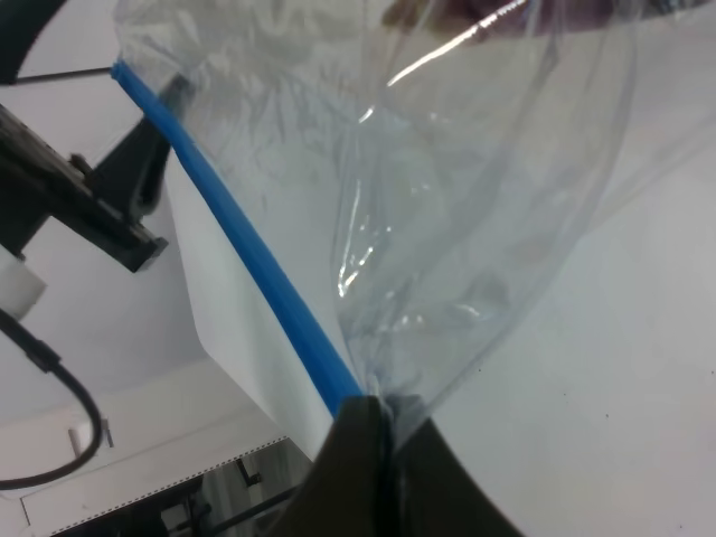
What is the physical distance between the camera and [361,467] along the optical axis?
91 millimetres

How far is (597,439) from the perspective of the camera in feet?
0.868

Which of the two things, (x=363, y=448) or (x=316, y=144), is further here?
(x=316, y=144)

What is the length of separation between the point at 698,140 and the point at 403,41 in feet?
0.449

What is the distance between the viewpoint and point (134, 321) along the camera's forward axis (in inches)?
31.24

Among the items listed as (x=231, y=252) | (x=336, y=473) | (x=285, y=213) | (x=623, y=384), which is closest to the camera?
(x=336, y=473)

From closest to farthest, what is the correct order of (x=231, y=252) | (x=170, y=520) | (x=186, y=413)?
(x=231, y=252), (x=186, y=413), (x=170, y=520)

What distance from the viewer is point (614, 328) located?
0.797 feet

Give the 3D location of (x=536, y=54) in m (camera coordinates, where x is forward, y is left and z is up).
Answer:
(0.236, -0.063, 0.076)

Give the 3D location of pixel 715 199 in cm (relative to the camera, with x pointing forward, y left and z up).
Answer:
(19.9, -10.5, 2.1)

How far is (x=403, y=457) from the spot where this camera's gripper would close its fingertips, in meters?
0.026

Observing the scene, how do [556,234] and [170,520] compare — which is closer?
[556,234]

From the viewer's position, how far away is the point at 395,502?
94 mm

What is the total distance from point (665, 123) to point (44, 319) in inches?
26.97

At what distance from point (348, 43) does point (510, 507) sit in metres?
0.237

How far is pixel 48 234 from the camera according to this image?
70.1 cm

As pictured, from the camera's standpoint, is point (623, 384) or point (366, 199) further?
point (366, 199)

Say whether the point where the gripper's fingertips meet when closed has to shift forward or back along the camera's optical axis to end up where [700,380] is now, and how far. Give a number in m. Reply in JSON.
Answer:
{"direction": "forward", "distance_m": 0.099}

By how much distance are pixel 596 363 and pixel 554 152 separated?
0.263 feet

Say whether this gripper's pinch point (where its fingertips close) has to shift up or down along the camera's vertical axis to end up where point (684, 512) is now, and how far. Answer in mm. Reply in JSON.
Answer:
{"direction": "down", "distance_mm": 53}

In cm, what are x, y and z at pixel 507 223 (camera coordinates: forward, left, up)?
(26.6, -6.0, 2.0)

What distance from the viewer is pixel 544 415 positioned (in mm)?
287

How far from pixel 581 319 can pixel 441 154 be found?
8.9 cm

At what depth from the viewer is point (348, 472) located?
0.090 m

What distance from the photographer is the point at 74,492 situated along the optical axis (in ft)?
3.829

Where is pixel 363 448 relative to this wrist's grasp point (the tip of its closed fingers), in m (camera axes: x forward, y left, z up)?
(-0.024, 0.004, 0.006)

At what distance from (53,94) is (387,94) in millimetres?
474
